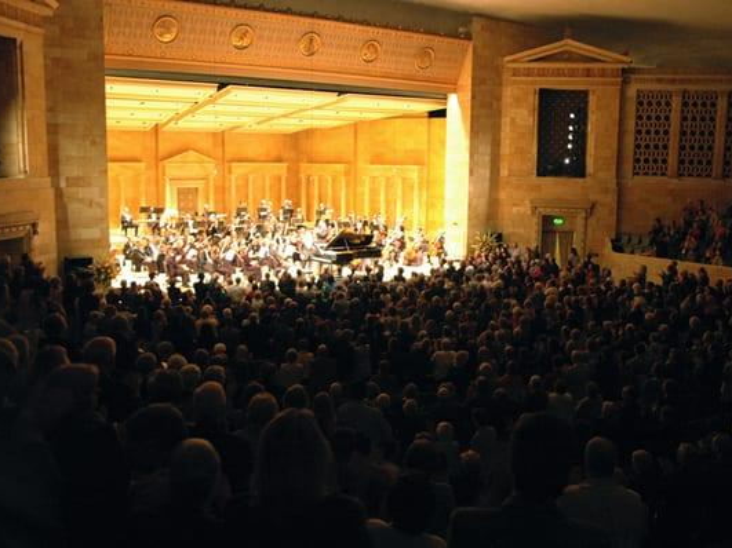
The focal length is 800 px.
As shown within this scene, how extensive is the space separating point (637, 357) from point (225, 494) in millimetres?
5842

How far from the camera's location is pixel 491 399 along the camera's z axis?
6.01 metres

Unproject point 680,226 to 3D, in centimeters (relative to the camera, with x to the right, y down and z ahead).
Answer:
(854, -129, 2164)

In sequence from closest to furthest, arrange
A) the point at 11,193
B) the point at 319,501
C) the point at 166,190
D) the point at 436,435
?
the point at 319,501 < the point at 436,435 < the point at 11,193 < the point at 166,190

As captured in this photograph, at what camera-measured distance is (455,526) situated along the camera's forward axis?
2628 mm

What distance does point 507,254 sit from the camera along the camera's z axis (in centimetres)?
2222

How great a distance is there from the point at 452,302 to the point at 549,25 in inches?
586

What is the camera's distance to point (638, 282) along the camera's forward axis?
1362 cm

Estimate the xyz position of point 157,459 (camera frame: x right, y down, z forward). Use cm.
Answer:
(-87, 78, 337)

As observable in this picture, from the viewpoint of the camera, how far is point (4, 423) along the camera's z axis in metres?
2.81

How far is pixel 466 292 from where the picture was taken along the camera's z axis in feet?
43.8

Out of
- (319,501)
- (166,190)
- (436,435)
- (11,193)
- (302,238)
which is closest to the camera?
(319,501)

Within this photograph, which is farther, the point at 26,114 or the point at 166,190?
the point at 166,190

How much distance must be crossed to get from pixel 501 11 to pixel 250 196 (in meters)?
12.8

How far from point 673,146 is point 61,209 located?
671 inches

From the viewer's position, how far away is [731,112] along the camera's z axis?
23116mm

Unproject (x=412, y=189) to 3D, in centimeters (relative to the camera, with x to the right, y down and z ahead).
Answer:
(174, -314, 2964)

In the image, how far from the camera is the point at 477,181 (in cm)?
2442

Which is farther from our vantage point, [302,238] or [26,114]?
[302,238]

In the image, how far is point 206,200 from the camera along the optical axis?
2976 cm

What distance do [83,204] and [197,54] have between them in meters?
4.46

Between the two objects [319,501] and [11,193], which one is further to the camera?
[11,193]

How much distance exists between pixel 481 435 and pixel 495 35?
2024 centimetres
